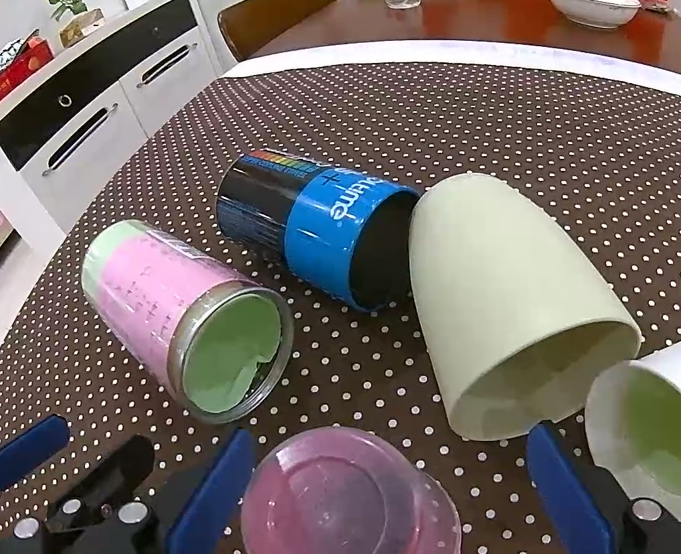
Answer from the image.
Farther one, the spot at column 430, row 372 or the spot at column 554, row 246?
spot at column 430, row 372
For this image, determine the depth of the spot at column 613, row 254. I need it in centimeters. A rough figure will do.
21
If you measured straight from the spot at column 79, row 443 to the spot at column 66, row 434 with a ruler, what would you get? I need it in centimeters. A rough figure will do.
6
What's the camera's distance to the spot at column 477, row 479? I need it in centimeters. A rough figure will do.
15
